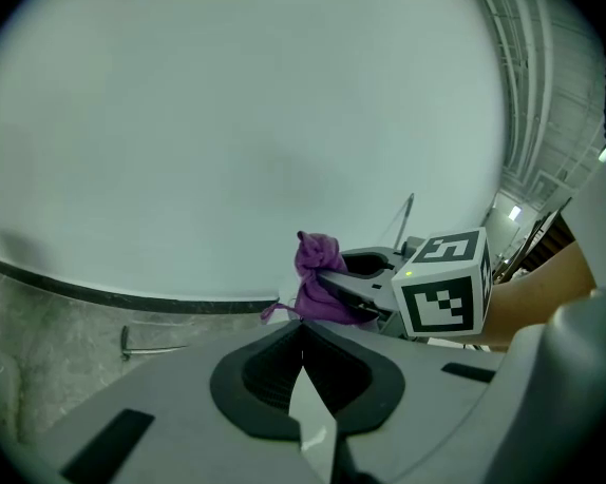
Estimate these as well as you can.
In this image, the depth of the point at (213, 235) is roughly 43.2 cm.
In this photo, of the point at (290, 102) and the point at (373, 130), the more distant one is the point at (373, 130).
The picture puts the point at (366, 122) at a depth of 42.1 cm.
